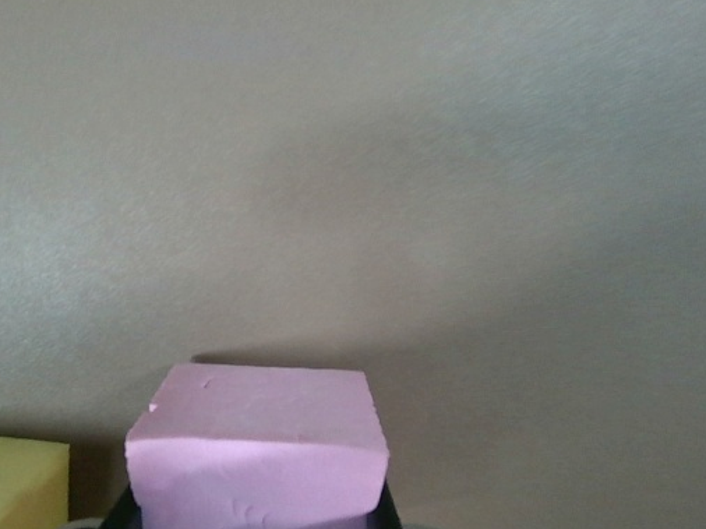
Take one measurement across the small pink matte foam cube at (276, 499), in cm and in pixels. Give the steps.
True size ≈ 5.9 cm
Edge pixels: (136, 499), (377, 499)
Apparent size = 377 - 136 = 241 px
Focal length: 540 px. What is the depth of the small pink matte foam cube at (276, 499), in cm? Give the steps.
Distance from the camera = focal length * true size / apparent size = 540 * 5.9 / 241 = 13.2 cm
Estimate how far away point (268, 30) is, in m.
0.17
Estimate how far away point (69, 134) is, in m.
0.18
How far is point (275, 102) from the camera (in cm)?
17.6
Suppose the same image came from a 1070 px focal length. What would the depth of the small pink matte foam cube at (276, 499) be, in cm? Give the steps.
Distance from the camera = focal length * true size / apparent size = 1070 * 5.9 / 241 = 26.2 cm
